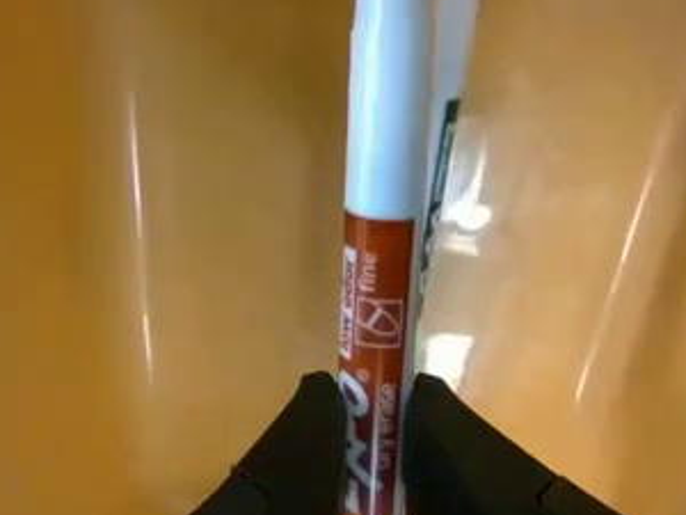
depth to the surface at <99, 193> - 145 mm
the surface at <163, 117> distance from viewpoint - 144 mm
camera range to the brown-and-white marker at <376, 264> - 91 mm
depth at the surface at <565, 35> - 136 mm
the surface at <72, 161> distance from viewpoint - 138 mm
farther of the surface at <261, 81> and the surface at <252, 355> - the surface at <252, 355>
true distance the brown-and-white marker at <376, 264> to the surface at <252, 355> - 89 mm
